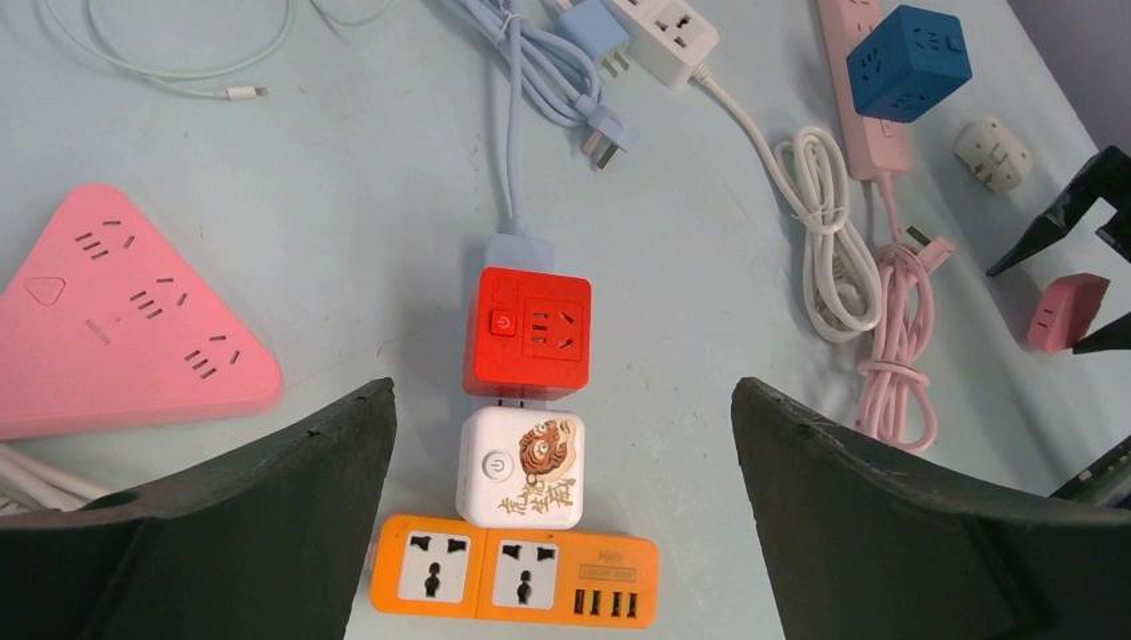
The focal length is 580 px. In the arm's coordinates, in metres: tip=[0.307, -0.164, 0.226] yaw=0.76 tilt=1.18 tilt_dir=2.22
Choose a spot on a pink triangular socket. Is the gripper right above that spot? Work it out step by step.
Pink triangular socket: at (127, 350)
Where the gripper would land: (496, 439)
Error right in the picture ≈ -0.181 m
Error up in the picture ≈ 0.044 m
Picture right, in the arm's axes = (cos(yaw), sin(yaw)) = (cos(0.76), sin(0.76)) = (0.725, 0.689)
Picture up, in the arm's axes = (-sin(yaw), cos(yaw)) = (-0.689, 0.725)
Move = error right * picture right + error up * picture up = -0.181 * (0.725, 0.689) + 0.044 * (-0.689, 0.725) = (-0.162, -0.093) m
Target = tip + move = (0.307, -0.164) + (-0.162, -0.093) = (0.145, -0.257) m
Distance to move = sqrt((-0.162)^2 + (-0.093)^2) = 0.187 m
Lined up (within 0.02 m)? 0.187 >= 0.02, so no
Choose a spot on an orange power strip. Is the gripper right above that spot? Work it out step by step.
Orange power strip: at (458, 570)
Where the gripper would land: (496, 439)
Error right in the picture ≈ -0.012 m
Error up in the picture ≈ -0.065 m
Picture right, in the arm's axes = (cos(yaw), sin(yaw)) = (cos(0.76), sin(0.76)) = (0.725, 0.689)
Picture up, in the arm's axes = (-sin(yaw), cos(yaw)) = (-0.689, 0.725)
Move = error right * picture right + error up * picture up = -0.012 * (0.725, 0.689) + (-0.065) * (-0.689, 0.725) = (0.036, -0.055) m
Target = tip + move = (0.307, -0.164) + (0.036, -0.055) = (0.343, -0.219) m
Distance to move = sqrt(0.036^2 + (-0.055)^2) = 0.066 m
Lined up (within 0.02 m)? 0.066 >= 0.02, so no
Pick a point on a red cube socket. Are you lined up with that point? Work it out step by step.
Red cube socket: at (528, 314)
Where the gripper would land: (496, 439)
Error right in the picture ≈ 0.014 m
Error up in the picture ≈ 0.063 m
Picture right, in the arm's axes = (cos(yaw), sin(yaw)) = (cos(0.76), sin(0.76)) = (0.725, 0.689)
Picture up, in the arm's axes = (-sin(yaw), cos(yaw)) = (-0.689, 0.725)
Move = error right * picture right + error up * picture up = 0.014 * (0.725, 0.689) + 0.063 * (-0.689, 0.725) = (-0.033, 0.055) m
Target = tip + move = (0.307, -0.164) + (-0.033, 0.055) = (0.274, -0.109) m
Distance to move = sqrt((-0.033)^2 + 0.055^2) = 0.064 m
Lined up (within 0.02 m)? 0.064 >= 0.02, so no
